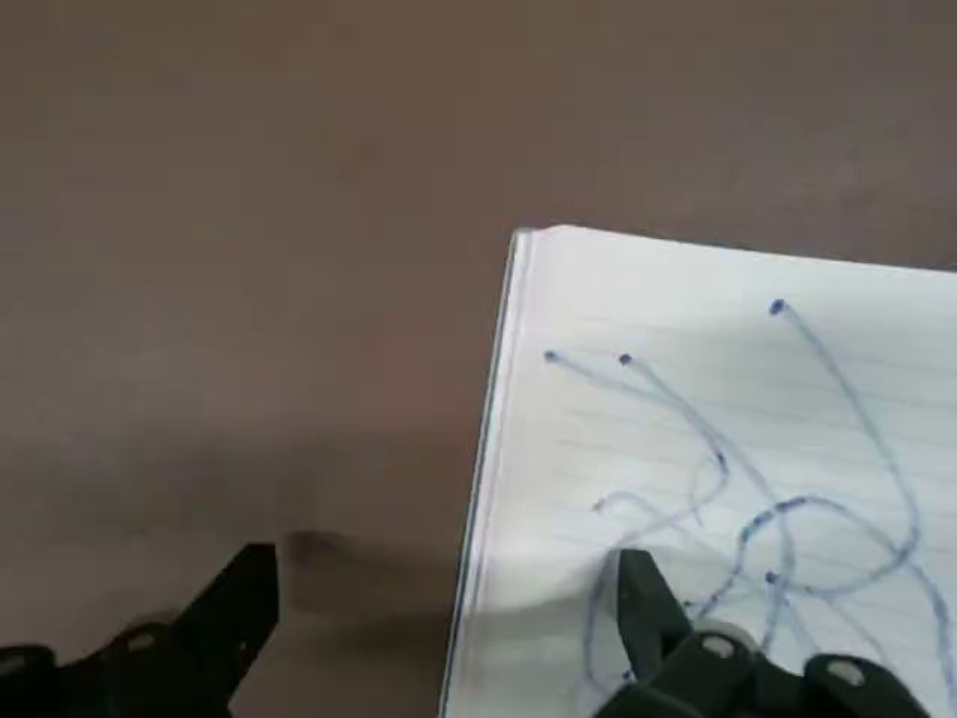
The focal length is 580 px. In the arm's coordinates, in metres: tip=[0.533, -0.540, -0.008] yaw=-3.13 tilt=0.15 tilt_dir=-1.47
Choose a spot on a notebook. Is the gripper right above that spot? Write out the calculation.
Notebook: at (739, 415)
Where the gripper would land: (450, 555)
Error right in the image ≈ 0.073 m
Error up in the image ≈ 0.039 m
Image right, in the arm's axes = (cos(yaw), sin(yaw)) = (cos(-3.13), sin(-3.13)) = (-1.000, -0.012)
Image up, in the arm's axes = (-sin(yaw), cos(yaw)) = (0.012, -1.000)
Move = error right × image right + error up × image up = 0.073 × (-1.000, -0.012) + 0.039 × (0.012, -1.000) = (-0.073, -0.040) m
New position = tip + move = (0.533, -0.540) + (-0.073, -0.040) = (0.460, -0.580) m
Length of the move = √((-0.073)² + (-0.040)²) = 0.083 m
Lined up (within 0.02 m)? 0.083 ≥ 0.02, so no
